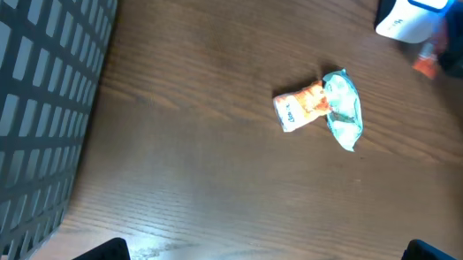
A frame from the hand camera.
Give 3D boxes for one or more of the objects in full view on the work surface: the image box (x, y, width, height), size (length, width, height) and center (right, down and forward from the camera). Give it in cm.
- light blue plastic wrapper: [323, 69, 40, 82]; [11.3, 4.3, 5.0]; [15.9, -2.5, 41.2] cm

